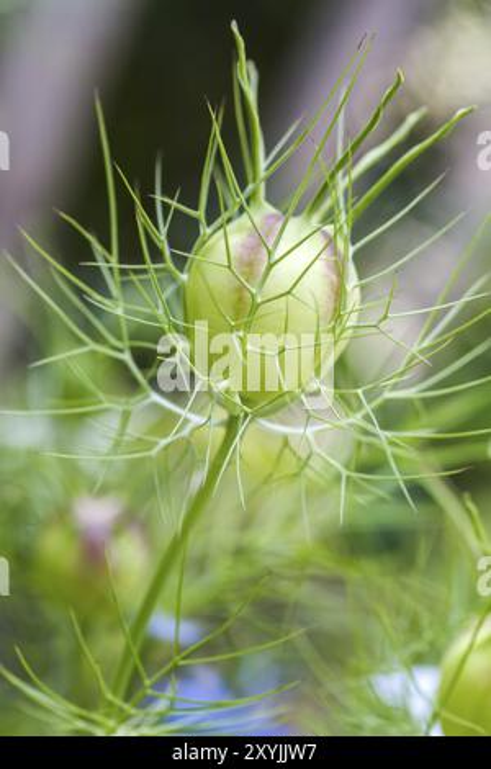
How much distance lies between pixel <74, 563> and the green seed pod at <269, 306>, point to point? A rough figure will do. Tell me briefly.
Around 90mm, point to point.
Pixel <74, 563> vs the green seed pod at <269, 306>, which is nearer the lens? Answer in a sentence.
The green seed pod at <269, 306> is nearer the lens.
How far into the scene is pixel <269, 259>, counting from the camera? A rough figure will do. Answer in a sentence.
The depth is 205mm.
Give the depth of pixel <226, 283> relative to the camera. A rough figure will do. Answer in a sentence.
The camera is 208mm from pixel <226, 283>.
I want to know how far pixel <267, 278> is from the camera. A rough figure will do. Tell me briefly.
Roughly 205mm.
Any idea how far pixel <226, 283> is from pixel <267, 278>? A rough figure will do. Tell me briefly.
About 6mm, straight-line.
